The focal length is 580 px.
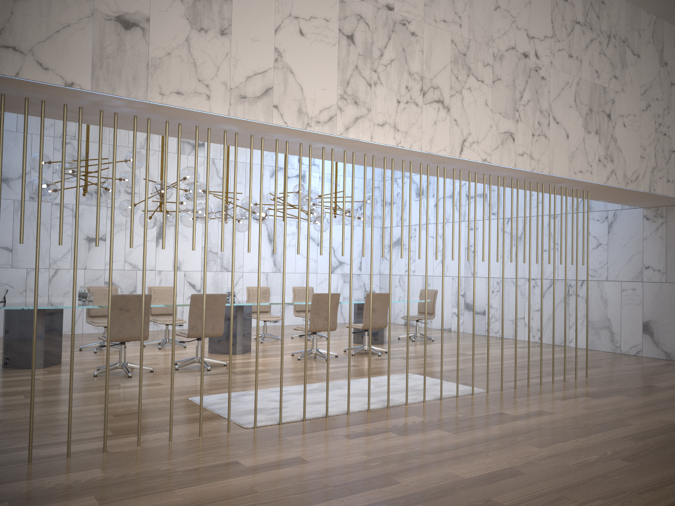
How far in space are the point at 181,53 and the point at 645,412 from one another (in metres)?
5.36

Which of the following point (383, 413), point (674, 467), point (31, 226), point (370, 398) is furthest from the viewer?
point (31, 226)

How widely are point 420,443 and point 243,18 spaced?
359 cm

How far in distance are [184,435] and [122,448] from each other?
1.67 feet

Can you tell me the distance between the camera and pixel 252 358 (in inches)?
341

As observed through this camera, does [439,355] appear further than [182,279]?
No

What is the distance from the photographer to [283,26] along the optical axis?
4.76 metres

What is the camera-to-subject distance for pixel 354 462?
4060 mm

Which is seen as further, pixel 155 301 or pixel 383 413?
pixel 155 301

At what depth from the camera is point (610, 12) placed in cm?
754

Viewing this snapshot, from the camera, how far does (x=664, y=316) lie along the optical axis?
9526mm

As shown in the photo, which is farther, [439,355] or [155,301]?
[439,355]

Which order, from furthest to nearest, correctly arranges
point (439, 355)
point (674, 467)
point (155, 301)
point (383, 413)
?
point (439, 355)
point (155, 301)
point (383, 413)
point (674, 467)

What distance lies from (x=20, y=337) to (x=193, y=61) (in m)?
4.97

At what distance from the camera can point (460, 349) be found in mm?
10203

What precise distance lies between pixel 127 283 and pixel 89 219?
4.81 feet

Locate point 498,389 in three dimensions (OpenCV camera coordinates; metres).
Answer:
(1.87, 1.58, 6.77)

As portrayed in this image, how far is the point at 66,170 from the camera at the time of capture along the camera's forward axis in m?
7.35

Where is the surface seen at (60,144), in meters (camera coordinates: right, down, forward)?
(-5.29, -2.07, 11.15)

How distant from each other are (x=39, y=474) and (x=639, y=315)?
9.31 meters

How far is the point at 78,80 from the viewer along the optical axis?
3.87 metres

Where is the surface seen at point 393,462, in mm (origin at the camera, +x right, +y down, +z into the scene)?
(393, 1465, 4079)

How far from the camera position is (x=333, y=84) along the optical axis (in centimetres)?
504
